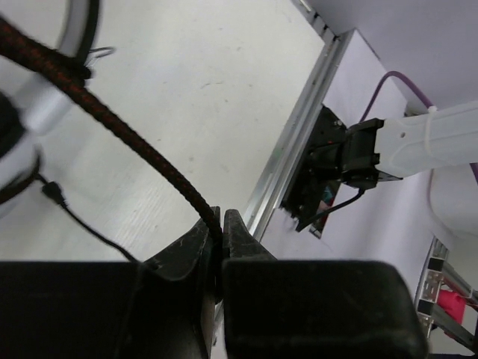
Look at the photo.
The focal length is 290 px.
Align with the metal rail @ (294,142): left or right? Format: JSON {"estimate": "right"}
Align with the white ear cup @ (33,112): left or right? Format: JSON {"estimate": "left"}
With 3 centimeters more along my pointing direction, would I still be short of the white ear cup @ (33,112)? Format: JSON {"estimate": true}
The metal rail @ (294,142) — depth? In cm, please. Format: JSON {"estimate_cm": 49.9}
